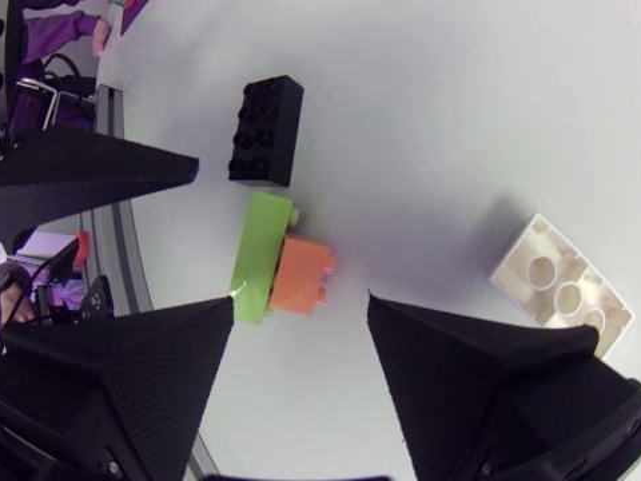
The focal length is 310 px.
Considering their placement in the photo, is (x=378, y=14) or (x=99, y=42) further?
(x=99, y=42)

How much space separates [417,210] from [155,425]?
130 mm

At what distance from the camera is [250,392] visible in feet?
0.580

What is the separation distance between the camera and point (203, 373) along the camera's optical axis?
3.56 inches

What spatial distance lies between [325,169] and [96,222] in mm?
227

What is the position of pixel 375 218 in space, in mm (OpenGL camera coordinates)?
(27, 10, -144)

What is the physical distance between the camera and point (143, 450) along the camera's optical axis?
0.054 metres

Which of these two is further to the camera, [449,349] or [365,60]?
[365,60]

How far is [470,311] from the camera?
11.9 centimetres

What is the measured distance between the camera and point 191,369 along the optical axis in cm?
8.3

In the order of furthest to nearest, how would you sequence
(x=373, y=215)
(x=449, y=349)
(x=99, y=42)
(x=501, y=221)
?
(x=99, y=42) > (x=373, y=215) > (x=501, y=221) > (x=449, y=349)

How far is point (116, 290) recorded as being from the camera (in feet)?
0.695

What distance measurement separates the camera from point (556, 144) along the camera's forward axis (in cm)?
10.1

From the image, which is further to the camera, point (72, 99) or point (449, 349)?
point (72, 99)

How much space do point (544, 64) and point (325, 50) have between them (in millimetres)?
129

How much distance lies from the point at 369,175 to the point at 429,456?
0.123 m

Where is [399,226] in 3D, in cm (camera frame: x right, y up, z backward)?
(3.7, 0.6, -13.8)

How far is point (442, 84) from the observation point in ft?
0.420

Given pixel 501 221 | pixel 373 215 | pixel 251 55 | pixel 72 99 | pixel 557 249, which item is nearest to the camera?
pixel 557 249

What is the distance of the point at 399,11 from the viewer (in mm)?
138

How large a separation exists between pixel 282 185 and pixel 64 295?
0.318m

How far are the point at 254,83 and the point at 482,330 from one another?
17.0 cm

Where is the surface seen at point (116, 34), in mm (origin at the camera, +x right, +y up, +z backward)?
(-422, 427, -417)
